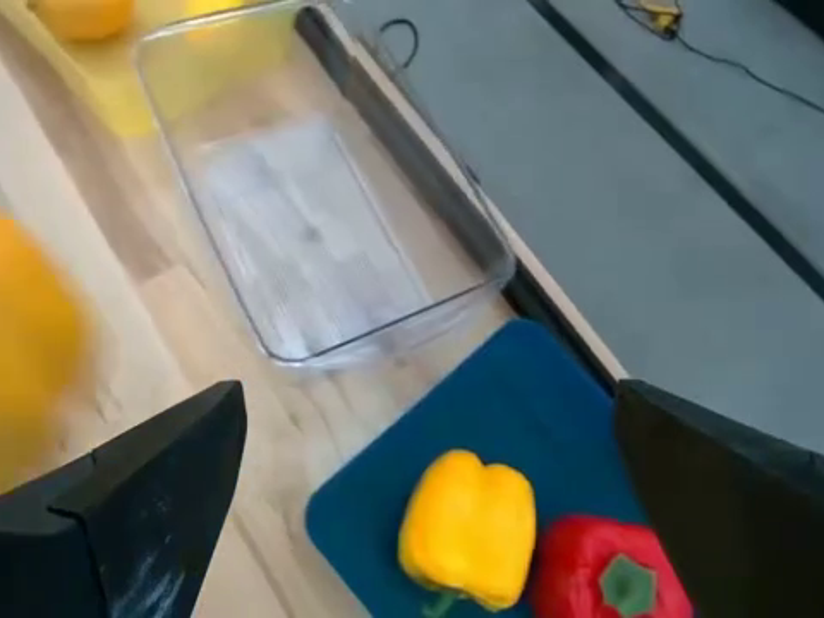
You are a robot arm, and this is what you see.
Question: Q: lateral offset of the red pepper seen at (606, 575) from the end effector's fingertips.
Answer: right 10.9 centimeters

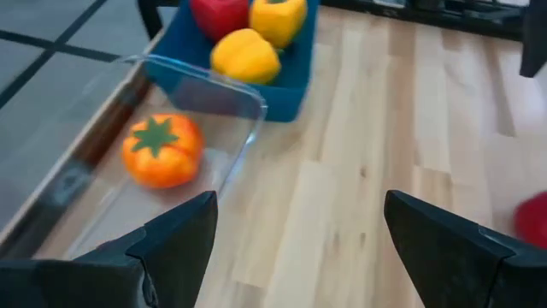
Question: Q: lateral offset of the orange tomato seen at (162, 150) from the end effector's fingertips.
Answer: left 11.6 centimeters

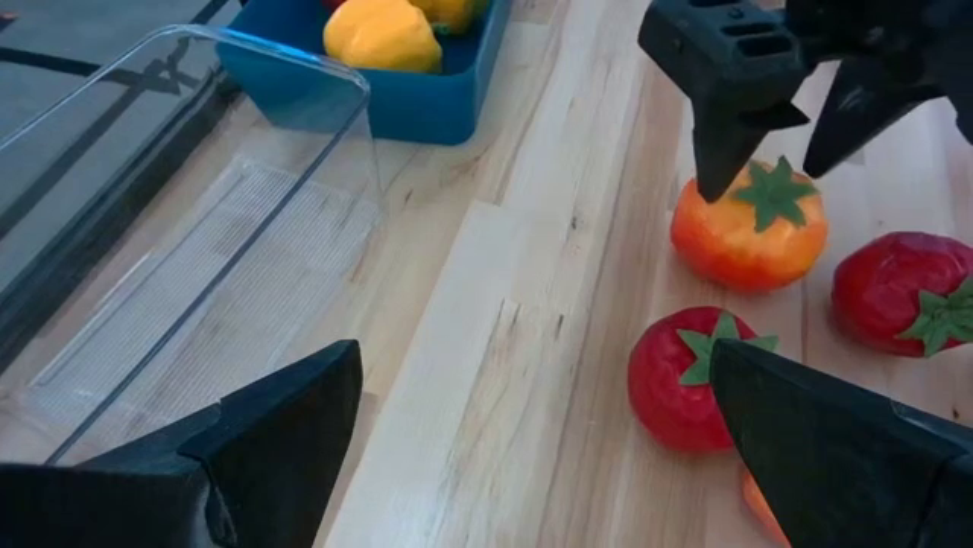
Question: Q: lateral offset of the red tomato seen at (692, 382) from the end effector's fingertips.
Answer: right 7.6 centimeters

